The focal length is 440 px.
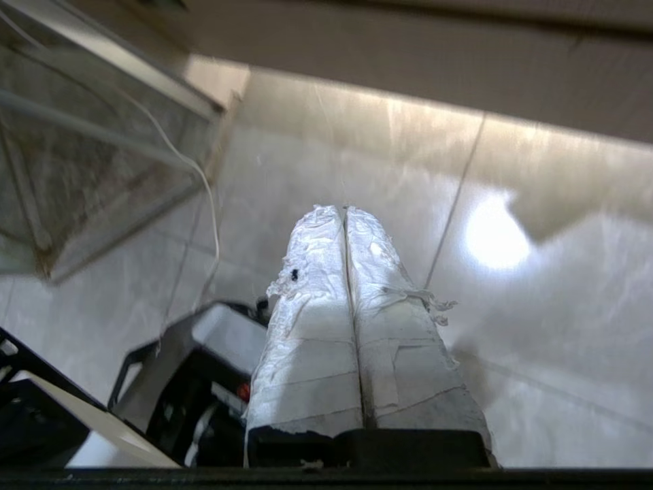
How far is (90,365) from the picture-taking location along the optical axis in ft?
3.777

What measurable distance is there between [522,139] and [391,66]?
13.69 inches

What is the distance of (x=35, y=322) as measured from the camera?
1227 millimetres

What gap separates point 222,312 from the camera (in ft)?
2.460

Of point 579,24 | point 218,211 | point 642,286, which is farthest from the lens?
point 218,211

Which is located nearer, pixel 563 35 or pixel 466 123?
pixel 563 35

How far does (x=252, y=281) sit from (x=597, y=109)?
28.31 inches

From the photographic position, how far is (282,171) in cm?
98.4

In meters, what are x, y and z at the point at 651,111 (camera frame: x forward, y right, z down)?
(0.509, 0.367, -0.150)

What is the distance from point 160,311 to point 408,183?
0.679 meters

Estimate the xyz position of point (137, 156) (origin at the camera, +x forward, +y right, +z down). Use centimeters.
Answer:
(111.5, -49.5, -23.1)

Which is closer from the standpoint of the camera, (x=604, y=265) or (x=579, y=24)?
(x=579, y=24)

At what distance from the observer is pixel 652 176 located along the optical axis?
75.1 centimetres

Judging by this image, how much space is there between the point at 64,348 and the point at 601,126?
132.8 centimetres

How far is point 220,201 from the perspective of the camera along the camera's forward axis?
1.036 metres

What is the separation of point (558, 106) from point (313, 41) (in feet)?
1.074

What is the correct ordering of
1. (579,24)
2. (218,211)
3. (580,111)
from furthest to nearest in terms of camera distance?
(218,211)
(580,111)
(579,24)

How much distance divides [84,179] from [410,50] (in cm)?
99.5

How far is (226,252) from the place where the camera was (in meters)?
1.022

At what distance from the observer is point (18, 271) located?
1.204 meters

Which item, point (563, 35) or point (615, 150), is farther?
point (615, 150)

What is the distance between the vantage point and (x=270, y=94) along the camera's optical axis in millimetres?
1004

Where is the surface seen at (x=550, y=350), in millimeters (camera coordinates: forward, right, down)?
(787, 393, 186)
